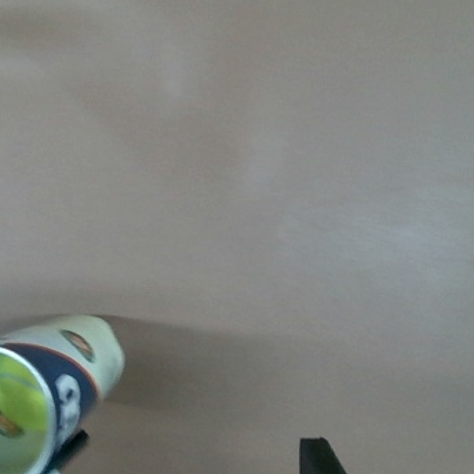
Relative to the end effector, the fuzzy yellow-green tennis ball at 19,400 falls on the left.
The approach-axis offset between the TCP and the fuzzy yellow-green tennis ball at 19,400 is 11.5 centimeters.
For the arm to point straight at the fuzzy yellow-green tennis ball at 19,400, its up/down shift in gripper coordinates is 3.1 centimeters down.
